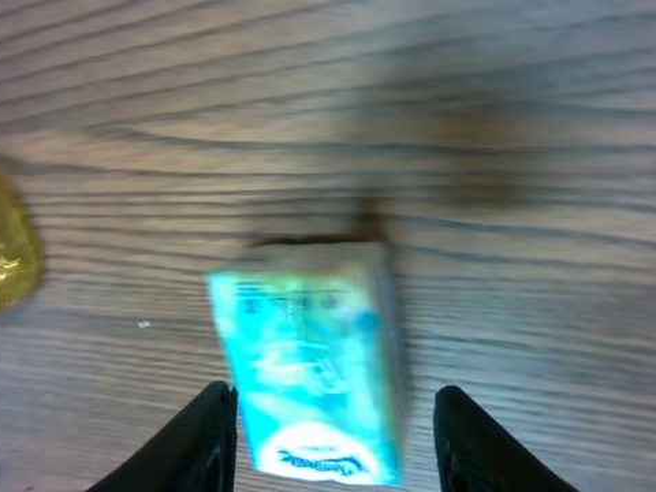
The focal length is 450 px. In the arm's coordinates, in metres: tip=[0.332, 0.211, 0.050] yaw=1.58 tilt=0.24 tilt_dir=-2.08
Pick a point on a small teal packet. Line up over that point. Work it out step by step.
Small teal packet: pixel (301, 295)
Spot straight below the gripper: (364, 353)
Error right in the image ≈ -0.017 m
Error up in the image ≈ 0.015 m
Image right, in the arm's axes = (cos(yaw), sin(yaw)) = (cos(1.58), sin(1.58)) = (-0.009, 1.000)
Image up, in the arm's axes = (-sin(yaw), cos(yaw)) = (-1.000, -0.009)
Move = error right * image right + error up * image up = -0.017 * (-0.009, 1.000) + 0.015 * (-1.000, -0.009) = (-0.015, -0.017) m
Target = tip + move = (0.332, 0.211) + (-0.015, -0.017) = (0.317, 0.194) m
Distance to move = sqrt((-0.015)^2 + (-0.017)^2) = 0.023 m
Already lined up (within 0.02 m)? 0.023 >= 0.02, so no
